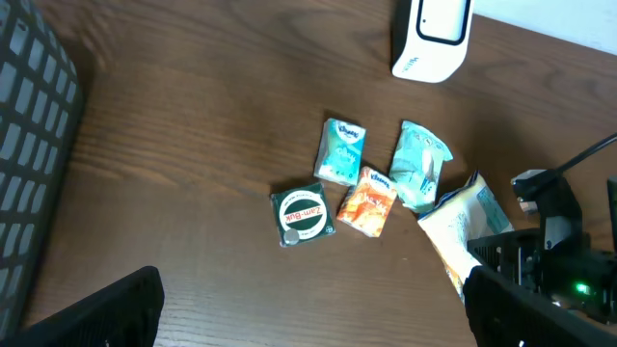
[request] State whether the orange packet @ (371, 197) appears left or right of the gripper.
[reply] Right.
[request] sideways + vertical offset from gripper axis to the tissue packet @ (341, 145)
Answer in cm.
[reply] Right: 3.7 cm, down: 6.3 cm.
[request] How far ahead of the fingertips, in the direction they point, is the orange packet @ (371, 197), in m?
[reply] 0.256 m.
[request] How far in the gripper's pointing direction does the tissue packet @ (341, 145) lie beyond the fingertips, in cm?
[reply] 28.6 cm.
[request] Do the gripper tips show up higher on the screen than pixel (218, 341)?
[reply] Yes.
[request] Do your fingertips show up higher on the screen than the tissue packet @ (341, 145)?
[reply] No.
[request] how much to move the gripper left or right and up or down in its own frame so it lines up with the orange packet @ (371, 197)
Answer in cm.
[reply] Right: 7.2 cm, down: 11.8 cm.
